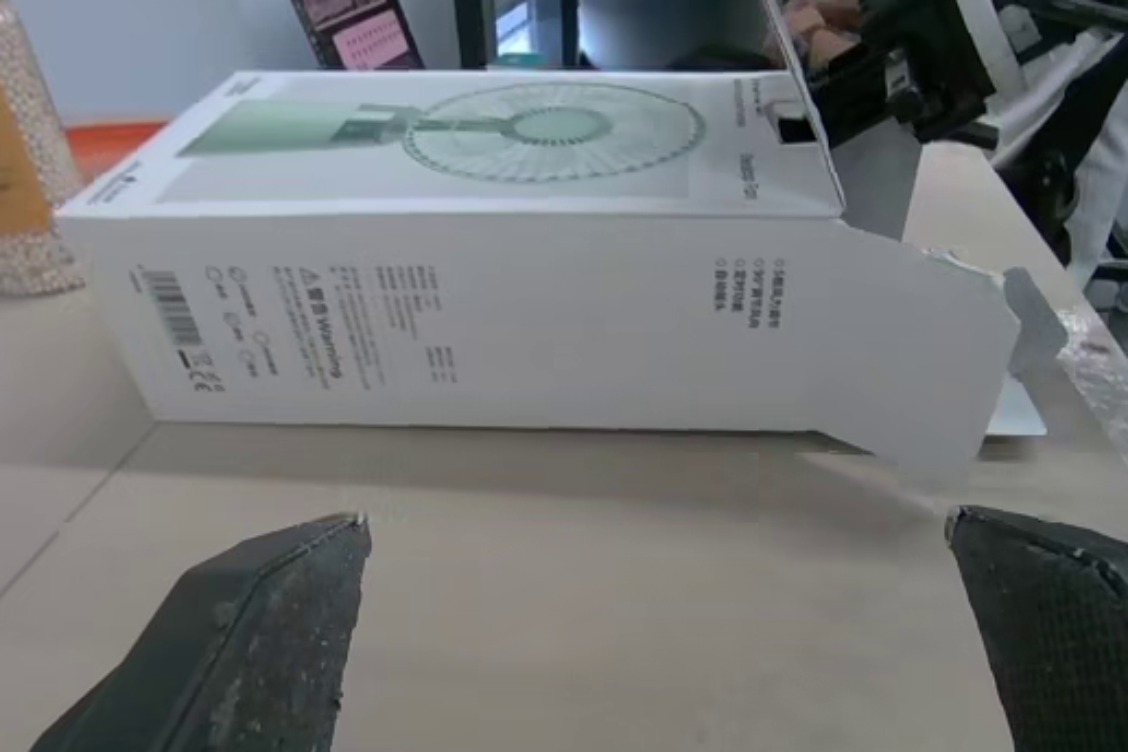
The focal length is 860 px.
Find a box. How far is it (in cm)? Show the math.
Pixel: (512, 250)
Edges: (57, 217), (988, 278)
Size in the image = √((988 - 57)² + (278 - 217)²) = 933 px
Real size ≈ 28.1 cm
Depth = focal length · real size / size in the image = 860 · 28.1 / 933 = 25.9 cm
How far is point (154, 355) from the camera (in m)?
0.290
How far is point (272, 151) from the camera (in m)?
0.300
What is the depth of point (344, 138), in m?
0.310
